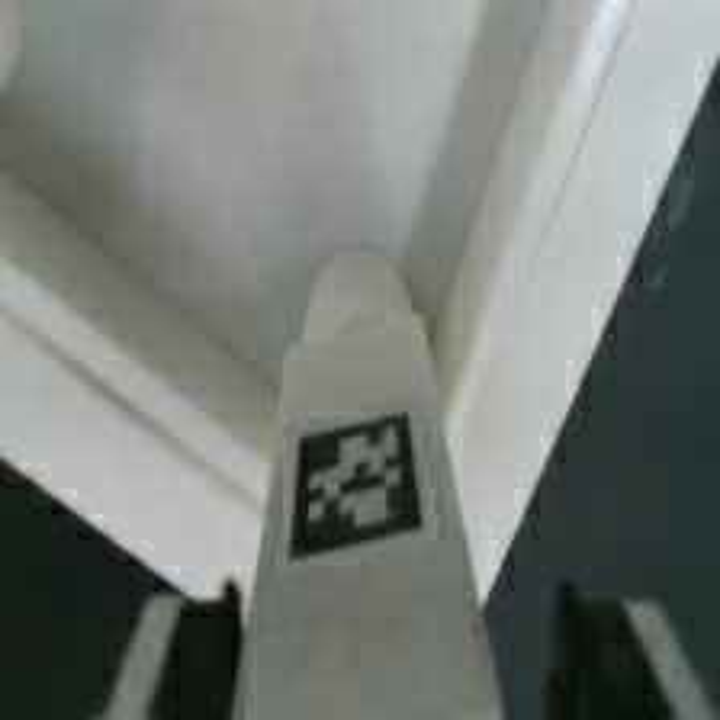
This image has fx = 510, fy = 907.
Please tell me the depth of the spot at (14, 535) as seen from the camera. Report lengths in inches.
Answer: 6.4
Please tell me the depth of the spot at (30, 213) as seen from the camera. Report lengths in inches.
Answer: 5.1
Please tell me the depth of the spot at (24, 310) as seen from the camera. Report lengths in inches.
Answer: 4.7
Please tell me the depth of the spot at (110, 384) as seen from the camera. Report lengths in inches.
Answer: 4.9
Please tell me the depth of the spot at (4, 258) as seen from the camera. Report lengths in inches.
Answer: 4.6
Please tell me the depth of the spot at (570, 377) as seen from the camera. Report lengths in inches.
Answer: 5.0
